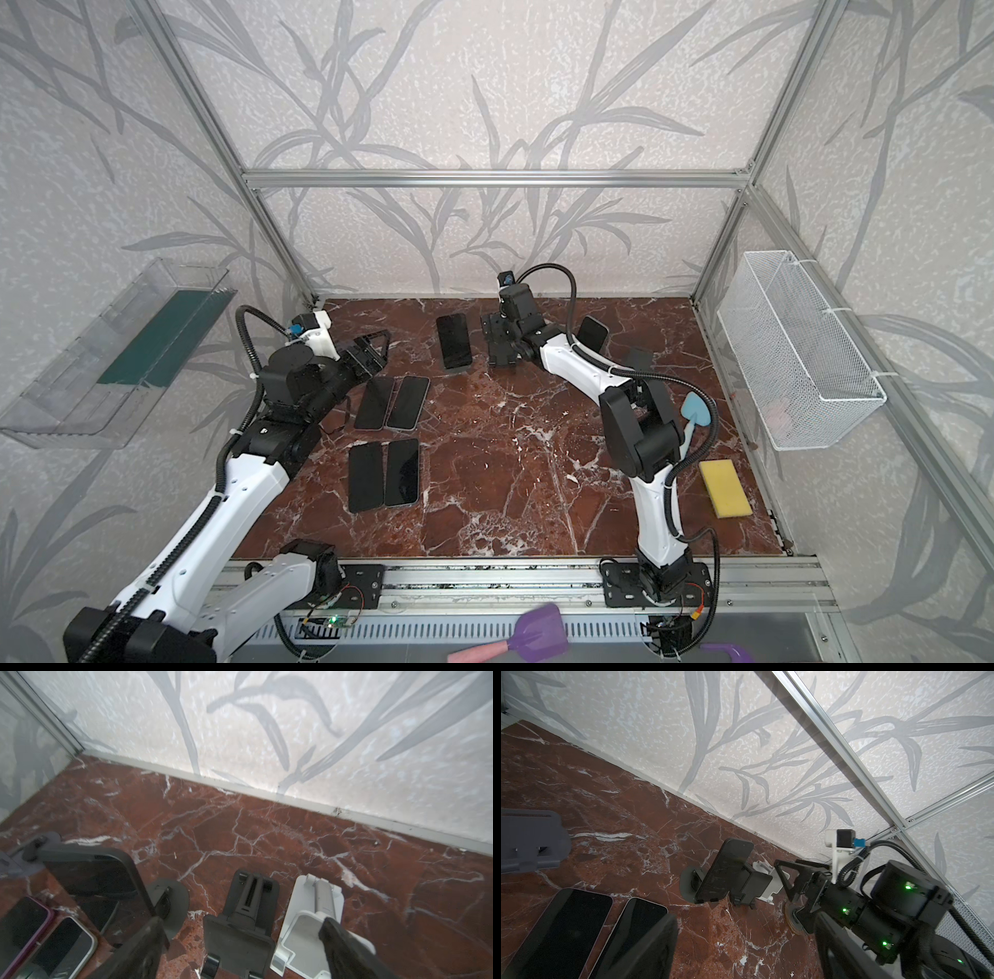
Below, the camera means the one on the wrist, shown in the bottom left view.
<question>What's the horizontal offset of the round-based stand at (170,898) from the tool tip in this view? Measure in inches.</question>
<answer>About 4.0 inches left.</answer>
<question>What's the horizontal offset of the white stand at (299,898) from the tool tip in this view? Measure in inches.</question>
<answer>About 3.4 inches right.</answer>
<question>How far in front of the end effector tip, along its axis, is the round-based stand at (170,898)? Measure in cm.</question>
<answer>13.0 centimetres forward.</answer>
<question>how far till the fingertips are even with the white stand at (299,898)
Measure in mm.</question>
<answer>Approximately 114 millimetres.</answer>
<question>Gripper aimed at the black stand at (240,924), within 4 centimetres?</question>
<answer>no</answer>
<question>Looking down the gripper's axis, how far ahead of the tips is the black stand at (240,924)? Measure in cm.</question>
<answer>4.6 centimetres forward.</answer>
